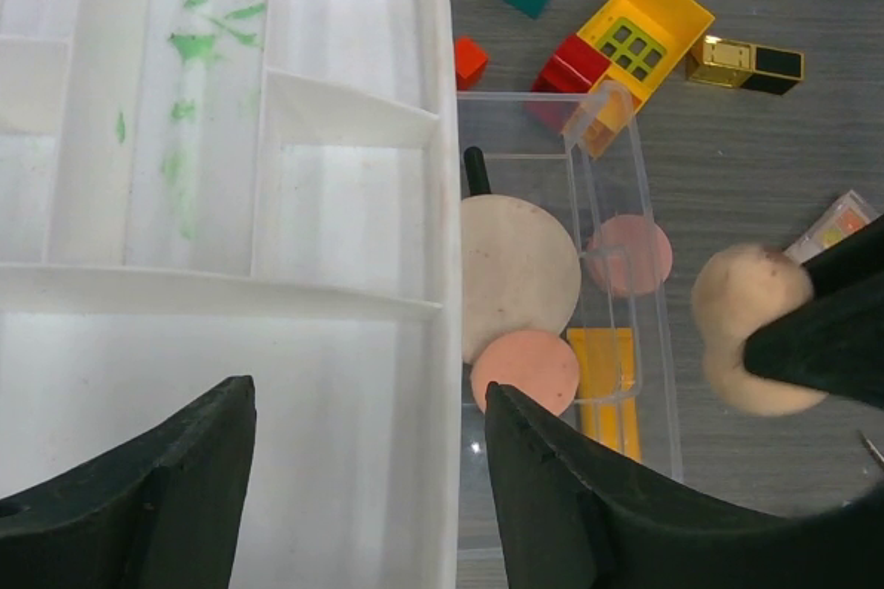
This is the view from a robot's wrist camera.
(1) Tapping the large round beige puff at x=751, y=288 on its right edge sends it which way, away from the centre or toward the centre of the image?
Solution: toward the centre
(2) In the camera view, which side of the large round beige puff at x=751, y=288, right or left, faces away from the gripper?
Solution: right
